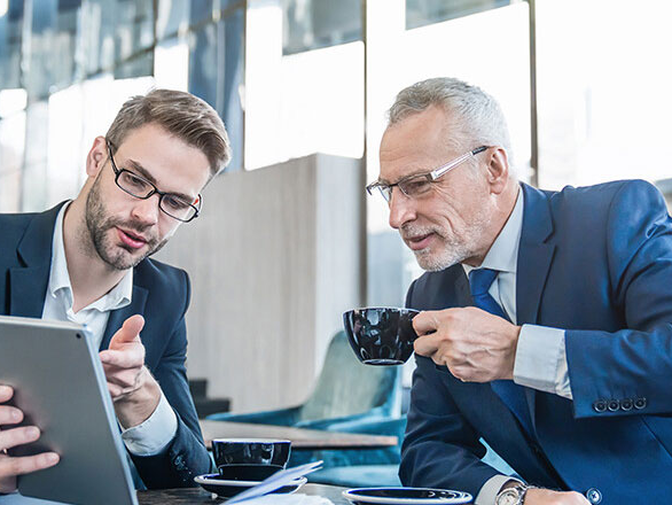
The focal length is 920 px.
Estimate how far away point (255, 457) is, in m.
1.27
